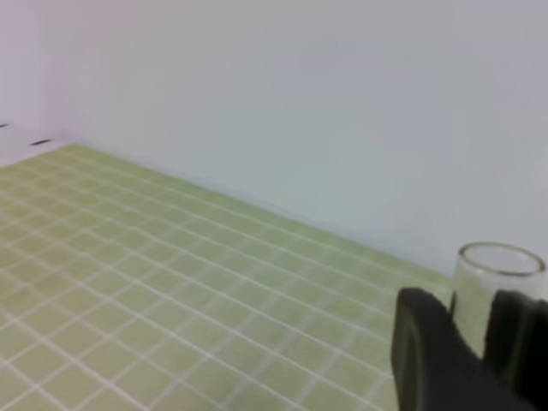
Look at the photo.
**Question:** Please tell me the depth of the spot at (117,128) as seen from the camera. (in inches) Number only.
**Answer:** 35.3

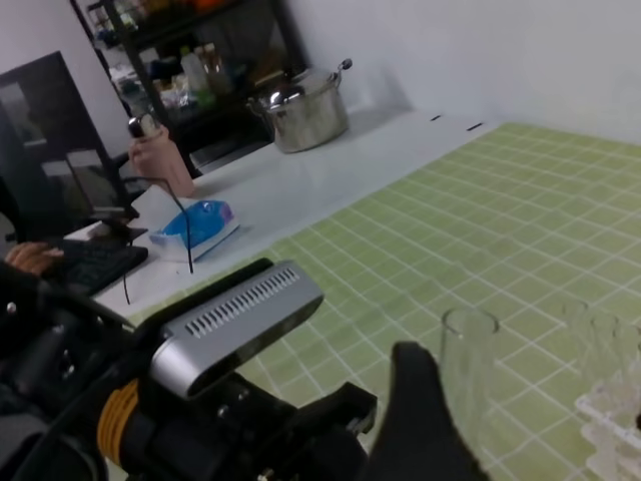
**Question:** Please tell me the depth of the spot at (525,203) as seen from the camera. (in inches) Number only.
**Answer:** 33.9

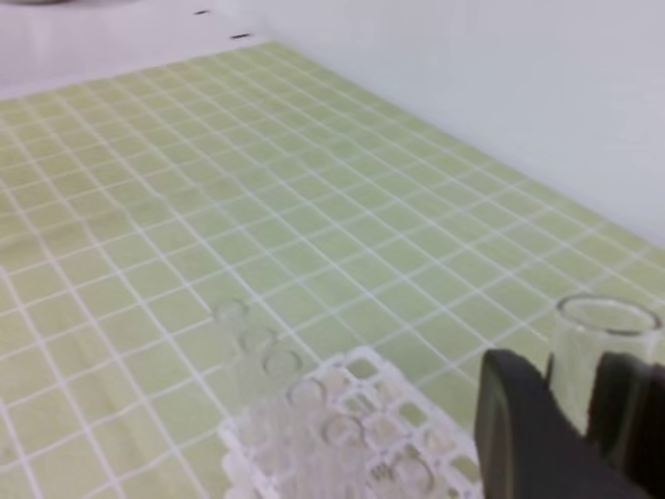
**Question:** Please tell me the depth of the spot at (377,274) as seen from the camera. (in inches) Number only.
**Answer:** 21.6

